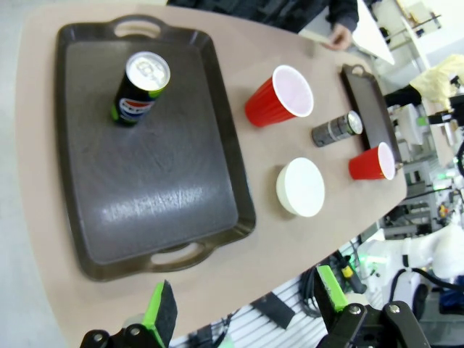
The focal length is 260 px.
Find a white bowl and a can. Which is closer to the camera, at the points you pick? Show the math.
White bowl: pixel (300, 186), depth ≈ 51.5 cm
Can: pixel (147, 75), depth ≈ 27.5 cm
Depths: 27.5 < 51.5
Answer: can
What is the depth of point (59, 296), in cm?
27.4
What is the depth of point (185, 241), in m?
0.394
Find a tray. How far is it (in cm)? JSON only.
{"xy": [152, 188], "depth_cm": 38.0}
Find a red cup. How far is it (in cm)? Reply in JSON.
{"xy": [284, 98], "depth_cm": 45.4}
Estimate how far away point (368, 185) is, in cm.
72.7
